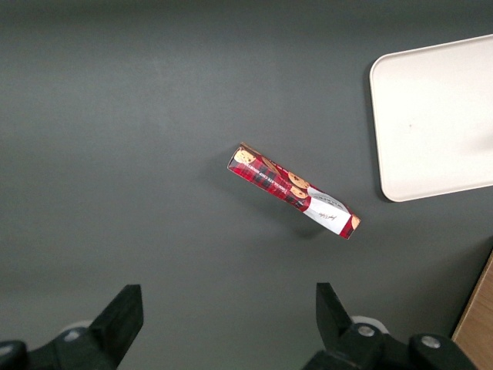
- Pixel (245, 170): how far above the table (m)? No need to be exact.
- 0.09 m.
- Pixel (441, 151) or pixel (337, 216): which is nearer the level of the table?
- Pixel (441, 151).
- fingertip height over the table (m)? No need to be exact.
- 0.41 m.
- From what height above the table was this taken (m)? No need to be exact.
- 0.56 m.
